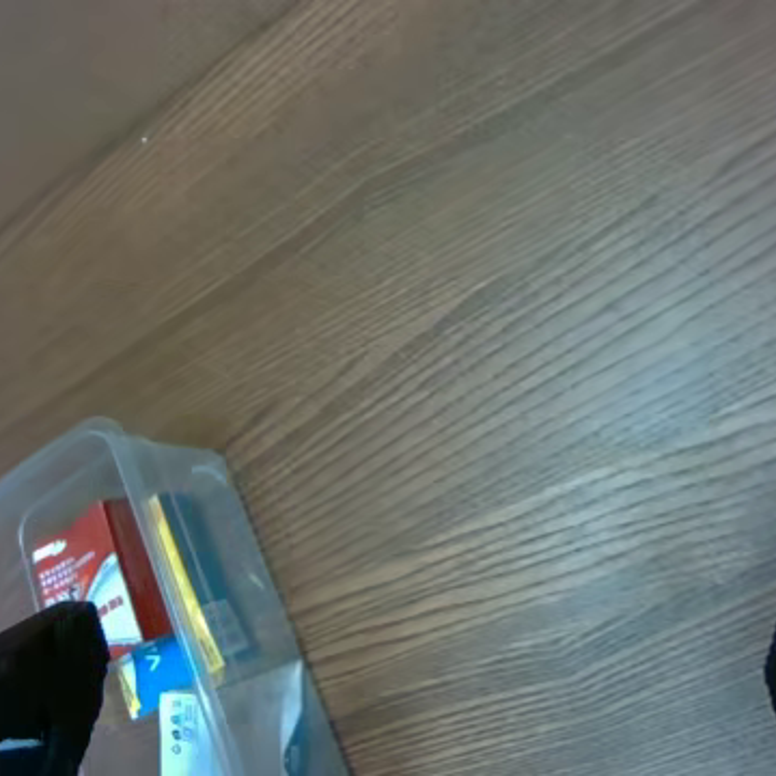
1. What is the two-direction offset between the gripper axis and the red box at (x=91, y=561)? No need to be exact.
199 mm left and 193 mm down.
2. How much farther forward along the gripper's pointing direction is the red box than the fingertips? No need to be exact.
Approximately 256 mm.
